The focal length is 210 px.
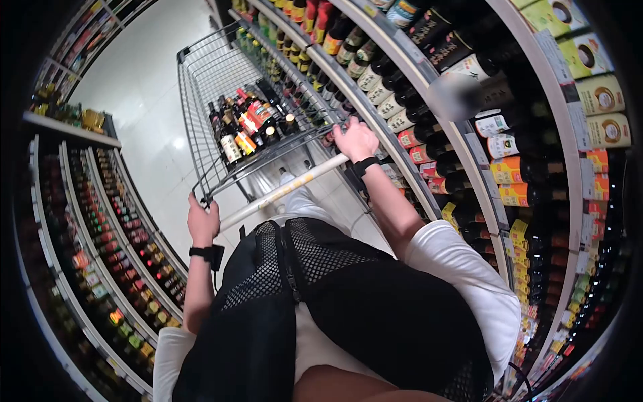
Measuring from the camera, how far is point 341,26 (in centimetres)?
50.7

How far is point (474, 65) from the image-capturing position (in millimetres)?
270

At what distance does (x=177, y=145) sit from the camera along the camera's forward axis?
4.297 ft

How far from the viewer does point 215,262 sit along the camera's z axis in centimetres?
43.4

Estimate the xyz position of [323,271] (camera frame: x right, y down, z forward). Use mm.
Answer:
(-4, 90, 239)

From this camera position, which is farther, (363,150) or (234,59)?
(234,59)

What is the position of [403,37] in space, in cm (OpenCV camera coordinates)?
(18.0, -37.8, 35.1)

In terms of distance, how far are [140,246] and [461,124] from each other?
1.906 metres

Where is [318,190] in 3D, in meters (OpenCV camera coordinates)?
(-0.063, -0.051, 1.507)

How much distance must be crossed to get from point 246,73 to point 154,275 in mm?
1420

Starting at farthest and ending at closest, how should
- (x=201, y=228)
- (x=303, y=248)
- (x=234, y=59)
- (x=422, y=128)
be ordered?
(x=234, y=59)
(x=422, y=128)
(x=201, y=228)
(x=303, y=248)

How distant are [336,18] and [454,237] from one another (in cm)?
69.4

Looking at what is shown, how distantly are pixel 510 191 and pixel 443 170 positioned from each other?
0.261 metres

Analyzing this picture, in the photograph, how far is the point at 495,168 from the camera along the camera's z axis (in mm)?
393

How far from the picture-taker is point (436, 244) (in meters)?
0.268

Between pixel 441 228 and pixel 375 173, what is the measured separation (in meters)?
0.205

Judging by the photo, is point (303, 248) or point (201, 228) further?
point (201, 228)

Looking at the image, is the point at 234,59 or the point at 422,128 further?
the point at 234,59

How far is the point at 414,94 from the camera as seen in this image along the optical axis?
0.519 meters

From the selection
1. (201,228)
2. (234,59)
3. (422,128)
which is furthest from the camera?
(234,59)

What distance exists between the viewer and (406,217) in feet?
1.316

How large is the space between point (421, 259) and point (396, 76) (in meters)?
0.512

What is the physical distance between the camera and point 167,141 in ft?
4.140
